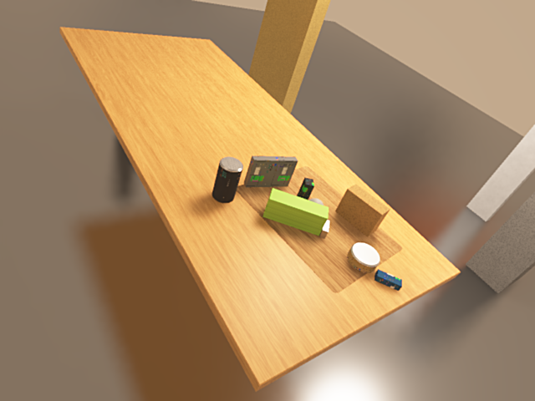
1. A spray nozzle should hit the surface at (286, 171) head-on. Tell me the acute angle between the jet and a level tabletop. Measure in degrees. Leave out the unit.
0
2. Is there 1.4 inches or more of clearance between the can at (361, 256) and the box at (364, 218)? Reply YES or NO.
YES
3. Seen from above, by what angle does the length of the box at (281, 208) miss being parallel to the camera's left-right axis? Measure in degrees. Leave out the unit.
10
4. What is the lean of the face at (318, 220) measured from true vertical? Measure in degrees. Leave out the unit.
1
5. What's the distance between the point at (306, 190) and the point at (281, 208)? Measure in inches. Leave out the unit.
5.0
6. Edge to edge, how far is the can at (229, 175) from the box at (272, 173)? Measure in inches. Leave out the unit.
2.3
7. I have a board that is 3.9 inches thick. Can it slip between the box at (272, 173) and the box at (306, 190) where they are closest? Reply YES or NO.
NO
